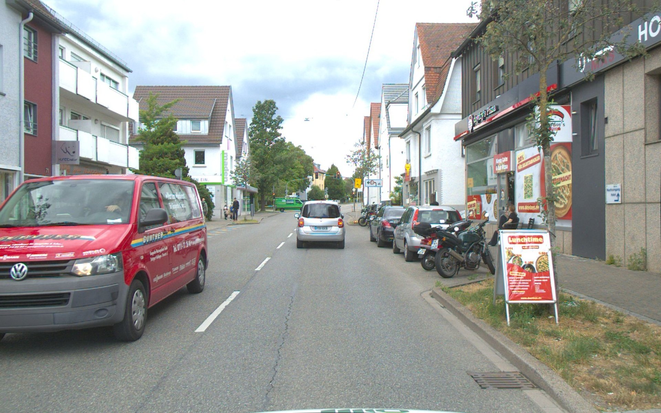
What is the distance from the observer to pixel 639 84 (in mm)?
11332

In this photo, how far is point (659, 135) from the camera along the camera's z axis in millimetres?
11018

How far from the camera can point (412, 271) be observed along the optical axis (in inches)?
495

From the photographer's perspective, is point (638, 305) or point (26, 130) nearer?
point (638, 305)

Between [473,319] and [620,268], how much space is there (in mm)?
5882

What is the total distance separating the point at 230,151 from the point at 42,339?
52326 millimetres

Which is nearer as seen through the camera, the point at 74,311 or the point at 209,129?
the point at 74,311

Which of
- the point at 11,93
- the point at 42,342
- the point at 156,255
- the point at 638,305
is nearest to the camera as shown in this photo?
the point at 42,342

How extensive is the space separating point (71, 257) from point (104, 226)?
0.67 metres

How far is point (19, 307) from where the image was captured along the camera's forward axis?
19.8 feet

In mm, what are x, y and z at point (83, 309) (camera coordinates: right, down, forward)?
(-2767, 1112, 6106)

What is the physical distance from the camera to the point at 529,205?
17.5 meters

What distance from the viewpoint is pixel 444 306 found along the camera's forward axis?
853cm

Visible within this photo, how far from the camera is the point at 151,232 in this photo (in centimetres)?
700

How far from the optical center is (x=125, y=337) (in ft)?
21.6

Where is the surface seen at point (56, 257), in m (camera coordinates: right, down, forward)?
(-3.07, 0.57, 6.11)

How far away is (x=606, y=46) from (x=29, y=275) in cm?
748

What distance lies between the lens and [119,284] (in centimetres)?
621

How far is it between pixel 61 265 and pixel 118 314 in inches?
31.8

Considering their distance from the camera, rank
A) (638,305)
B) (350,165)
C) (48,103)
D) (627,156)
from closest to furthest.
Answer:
1. (638,305)
2. (627,156)
3. (48,103)
4. (350,165)

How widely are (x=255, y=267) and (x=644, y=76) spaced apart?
925 cm

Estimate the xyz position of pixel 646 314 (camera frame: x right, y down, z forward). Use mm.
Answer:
(4013, 1375, 7186)

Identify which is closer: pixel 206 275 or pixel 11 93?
pixel 206 275
